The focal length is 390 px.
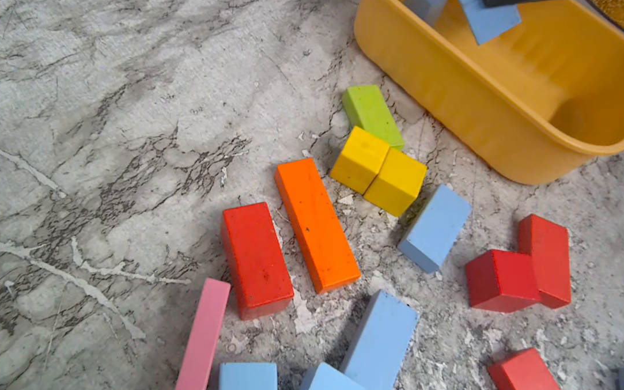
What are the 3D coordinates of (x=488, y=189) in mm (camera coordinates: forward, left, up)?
(332, -138, 4)

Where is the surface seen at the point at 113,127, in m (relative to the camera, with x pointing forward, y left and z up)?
(0.262, 0.143, 0.046)

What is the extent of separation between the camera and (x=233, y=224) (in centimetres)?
22.4

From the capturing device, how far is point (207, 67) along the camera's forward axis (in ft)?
1.022

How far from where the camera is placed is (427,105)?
346mm

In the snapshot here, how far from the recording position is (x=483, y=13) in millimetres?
290

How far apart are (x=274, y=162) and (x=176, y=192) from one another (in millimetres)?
75

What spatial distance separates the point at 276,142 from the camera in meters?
0.296

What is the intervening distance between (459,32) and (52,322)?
16.86 inches

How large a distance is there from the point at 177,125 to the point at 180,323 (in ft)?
0.444

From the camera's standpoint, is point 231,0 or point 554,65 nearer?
point 231,0

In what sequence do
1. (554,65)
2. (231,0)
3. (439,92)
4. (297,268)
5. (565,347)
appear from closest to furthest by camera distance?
(297,268)
(565,347)
(439,92)
(231,0)
(554,65)

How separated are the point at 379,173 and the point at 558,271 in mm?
139

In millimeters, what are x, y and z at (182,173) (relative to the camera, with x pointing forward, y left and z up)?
(261, 91, 14)

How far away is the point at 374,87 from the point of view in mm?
331

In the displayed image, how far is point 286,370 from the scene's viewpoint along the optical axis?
0.223 meters

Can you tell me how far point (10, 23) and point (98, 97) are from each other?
9.8 cm

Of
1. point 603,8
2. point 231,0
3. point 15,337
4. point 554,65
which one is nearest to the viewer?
point 15,337

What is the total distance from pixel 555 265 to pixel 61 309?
321mm

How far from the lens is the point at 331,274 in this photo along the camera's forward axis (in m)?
0.243

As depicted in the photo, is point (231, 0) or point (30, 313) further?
point (231, 0)

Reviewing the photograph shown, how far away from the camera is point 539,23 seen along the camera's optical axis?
15.52 inches

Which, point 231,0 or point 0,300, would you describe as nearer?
point 0,300
